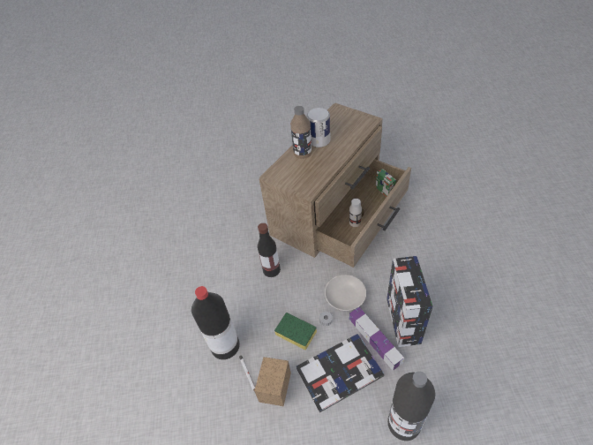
Which of the point at 318,167 and the box at 273,381 is at the greater distance from the camera? point at 318,167
Which of the book at 339,372 and the point at 515,94 is at the greater distance from the camera? point at 515,94
Which of the can at 319,126 and the point at 592,93 is at the greater distance from the camera? point at 592,93
Which of the bottle at 214,323 and the point at 62,281 is at the greater distance from the camera? point at 62,281
Which of the point at 389,172 and the point at 319,114 is at the greater distance from the camera? point at 389,172
How far away from the viewer does the point at 337,213 sit? Answer in m. No need to be exact. 1.7
I need the actual distance from the box at 273,381 to the can at 319,126, not the on-screen one. Answer in m. No need to be exact. 0.8
